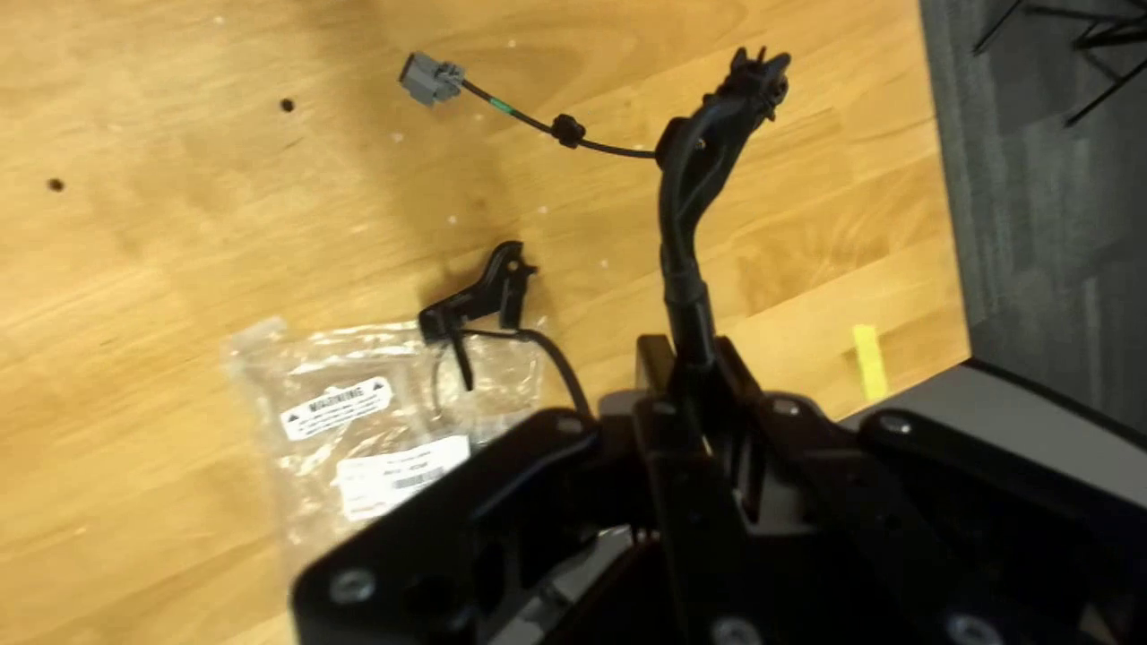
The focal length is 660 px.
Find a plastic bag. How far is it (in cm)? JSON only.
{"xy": [372, 417], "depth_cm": 53.5}
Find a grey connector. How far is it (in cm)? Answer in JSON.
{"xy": [432, 79], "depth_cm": 47.6}
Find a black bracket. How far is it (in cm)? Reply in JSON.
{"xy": [495, 294], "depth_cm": 52.7}
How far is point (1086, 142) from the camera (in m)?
1.64
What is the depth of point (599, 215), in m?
0.55
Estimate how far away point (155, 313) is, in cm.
48.6
